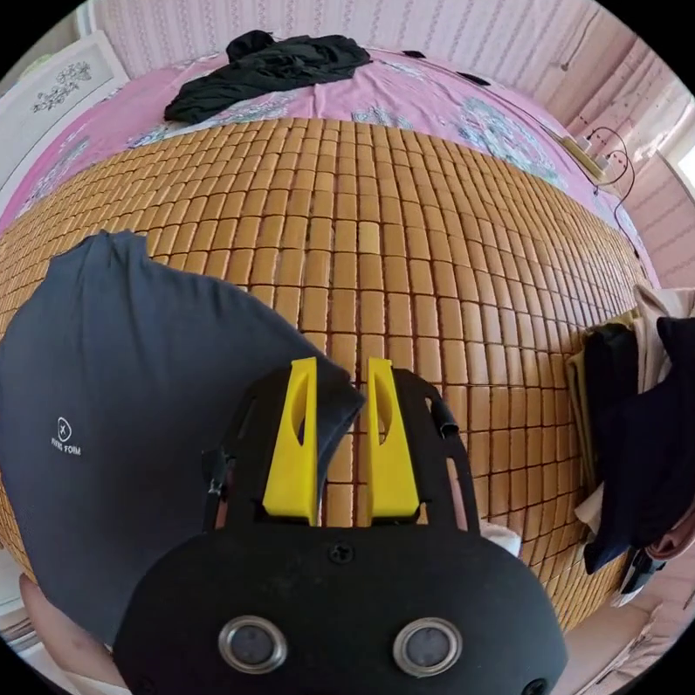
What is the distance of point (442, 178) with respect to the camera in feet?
0.883

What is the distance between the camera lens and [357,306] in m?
0.206

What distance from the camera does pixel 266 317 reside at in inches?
7.43

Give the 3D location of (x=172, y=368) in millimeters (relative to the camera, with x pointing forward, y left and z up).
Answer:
(172, 145, -15)

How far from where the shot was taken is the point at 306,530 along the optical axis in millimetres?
46

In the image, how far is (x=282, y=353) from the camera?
185mm

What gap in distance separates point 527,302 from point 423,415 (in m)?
0.239

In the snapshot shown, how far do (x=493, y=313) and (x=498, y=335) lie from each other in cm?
2.2

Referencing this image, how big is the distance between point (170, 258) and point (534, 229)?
1.496 feet

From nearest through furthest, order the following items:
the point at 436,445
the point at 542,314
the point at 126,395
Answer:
the point at 436,445 → the point at 126,395 → the point at 542,314

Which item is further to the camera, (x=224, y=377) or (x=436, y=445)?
(x=224, y=377)

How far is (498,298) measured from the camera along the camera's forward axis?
0.224 meters

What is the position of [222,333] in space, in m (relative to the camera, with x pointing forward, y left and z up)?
(0.183, 0.101, 0.012)

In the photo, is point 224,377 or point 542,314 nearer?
point 224,377

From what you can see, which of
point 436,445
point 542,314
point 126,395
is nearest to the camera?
point 436,445

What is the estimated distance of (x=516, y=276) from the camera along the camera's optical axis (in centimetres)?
23.7

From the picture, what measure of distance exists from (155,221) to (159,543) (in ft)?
1.092

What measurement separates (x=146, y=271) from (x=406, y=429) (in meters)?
0.265

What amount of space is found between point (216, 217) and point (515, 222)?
370 millimetres

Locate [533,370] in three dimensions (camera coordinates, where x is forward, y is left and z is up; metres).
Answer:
(0.208, -0.190, -0.021)

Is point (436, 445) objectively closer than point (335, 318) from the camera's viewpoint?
Yes

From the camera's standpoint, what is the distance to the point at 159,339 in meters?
0.176

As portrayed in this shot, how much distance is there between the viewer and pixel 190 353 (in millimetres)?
177
